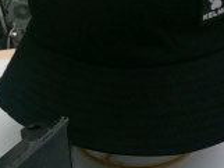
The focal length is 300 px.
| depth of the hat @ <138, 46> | 22.4 centimeters |
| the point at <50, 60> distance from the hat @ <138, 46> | 7.3 centimeters |
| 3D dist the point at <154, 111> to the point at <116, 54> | 5.1 centimeters |
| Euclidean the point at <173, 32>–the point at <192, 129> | 7.3 centimeters |
